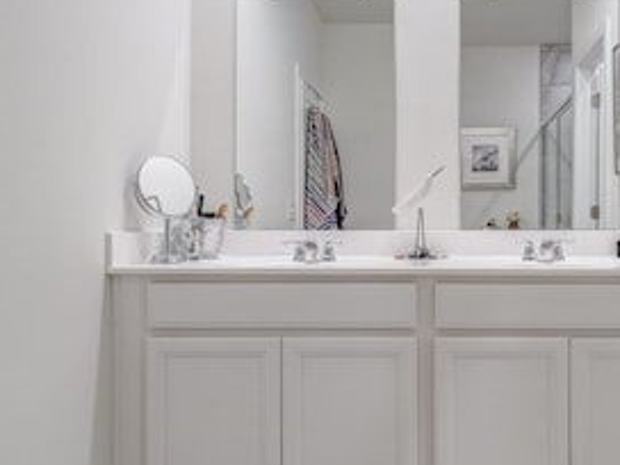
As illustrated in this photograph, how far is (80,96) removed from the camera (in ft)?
5.93

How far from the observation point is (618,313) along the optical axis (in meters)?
1.61

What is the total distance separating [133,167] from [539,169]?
140cm

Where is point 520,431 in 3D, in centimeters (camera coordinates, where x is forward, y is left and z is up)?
(167, -61, -58)

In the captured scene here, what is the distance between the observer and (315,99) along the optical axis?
7.93 ft

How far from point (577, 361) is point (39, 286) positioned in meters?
1.40

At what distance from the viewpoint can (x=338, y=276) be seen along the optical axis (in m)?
1.81

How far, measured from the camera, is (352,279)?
5.91 ft

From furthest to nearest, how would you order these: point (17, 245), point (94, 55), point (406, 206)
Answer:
point (406, 206)
point (94, 55)
point (17, 245)

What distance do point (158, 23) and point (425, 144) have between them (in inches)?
39.6

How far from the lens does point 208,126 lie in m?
2.51

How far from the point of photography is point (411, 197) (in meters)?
2.23

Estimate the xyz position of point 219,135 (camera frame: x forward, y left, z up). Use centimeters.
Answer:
(250, 31, 37)

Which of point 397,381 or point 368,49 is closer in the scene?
point 397,381

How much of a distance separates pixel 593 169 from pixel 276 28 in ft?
4.36

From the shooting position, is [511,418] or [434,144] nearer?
[511,418]

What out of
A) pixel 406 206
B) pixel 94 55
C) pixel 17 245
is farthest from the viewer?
pixel 406 206

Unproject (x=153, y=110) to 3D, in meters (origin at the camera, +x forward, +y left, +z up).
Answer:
(2.24, 0.49, 0.40)

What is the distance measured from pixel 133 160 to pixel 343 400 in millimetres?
995

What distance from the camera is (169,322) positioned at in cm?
191

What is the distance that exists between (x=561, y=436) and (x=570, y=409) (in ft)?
0.27

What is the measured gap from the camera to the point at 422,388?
1754mm

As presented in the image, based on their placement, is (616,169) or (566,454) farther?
(616,169)
